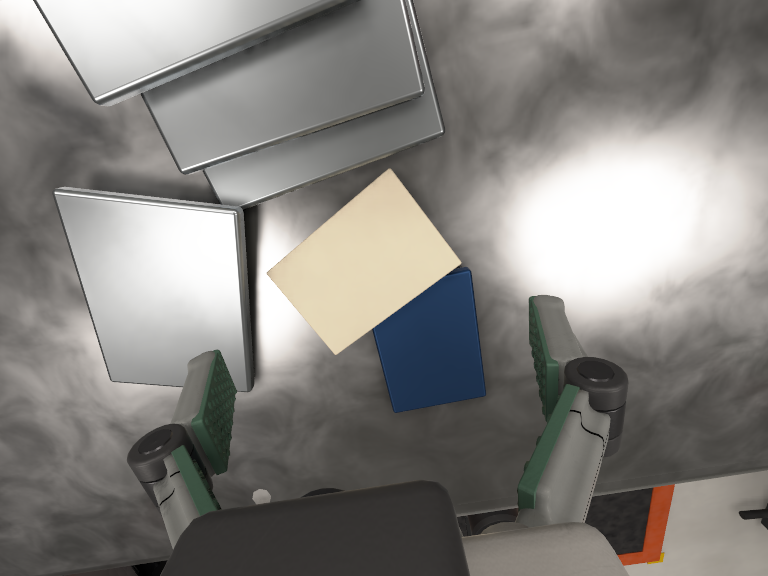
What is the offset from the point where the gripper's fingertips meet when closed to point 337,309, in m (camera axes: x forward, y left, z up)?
(0.121, 0.034, 0.009)

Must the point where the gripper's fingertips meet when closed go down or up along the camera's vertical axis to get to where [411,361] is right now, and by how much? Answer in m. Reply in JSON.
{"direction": "down", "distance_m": 0.039}

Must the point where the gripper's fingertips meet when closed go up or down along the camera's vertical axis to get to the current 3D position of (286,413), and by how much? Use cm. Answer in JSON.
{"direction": "down", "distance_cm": 9.7}

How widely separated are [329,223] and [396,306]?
0.084 m

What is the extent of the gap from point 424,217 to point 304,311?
12.3cm

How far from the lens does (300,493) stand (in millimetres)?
377

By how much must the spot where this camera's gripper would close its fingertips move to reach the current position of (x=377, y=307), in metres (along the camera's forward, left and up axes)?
(0.118, 0.002, 0.011)

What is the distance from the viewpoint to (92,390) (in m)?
0.318

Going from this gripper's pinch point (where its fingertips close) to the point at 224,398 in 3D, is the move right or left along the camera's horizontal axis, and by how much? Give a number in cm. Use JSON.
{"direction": "left", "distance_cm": 6.2}

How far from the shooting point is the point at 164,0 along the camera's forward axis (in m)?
0.180

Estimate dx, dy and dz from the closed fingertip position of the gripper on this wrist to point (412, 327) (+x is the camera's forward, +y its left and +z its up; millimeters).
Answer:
(133, -28, -7)

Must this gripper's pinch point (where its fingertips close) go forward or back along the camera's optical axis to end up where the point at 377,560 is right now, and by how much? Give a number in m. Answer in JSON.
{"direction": "back", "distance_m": 0.124}

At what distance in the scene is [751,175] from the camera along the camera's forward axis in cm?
26.1

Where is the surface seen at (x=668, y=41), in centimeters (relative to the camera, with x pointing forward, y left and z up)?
(22.6, -19.0, 16.4)

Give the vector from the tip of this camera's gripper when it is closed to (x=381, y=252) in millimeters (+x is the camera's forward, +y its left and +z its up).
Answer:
(107, -2, 54)

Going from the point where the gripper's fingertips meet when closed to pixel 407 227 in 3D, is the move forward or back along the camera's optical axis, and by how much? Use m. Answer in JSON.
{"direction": "forward", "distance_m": 0.101}

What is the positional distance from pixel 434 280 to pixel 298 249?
0.110m

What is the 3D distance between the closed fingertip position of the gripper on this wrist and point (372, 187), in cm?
14.0

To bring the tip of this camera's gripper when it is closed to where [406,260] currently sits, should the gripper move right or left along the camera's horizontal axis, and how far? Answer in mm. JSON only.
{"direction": "right", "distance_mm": 21}

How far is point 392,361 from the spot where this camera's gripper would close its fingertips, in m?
0.151
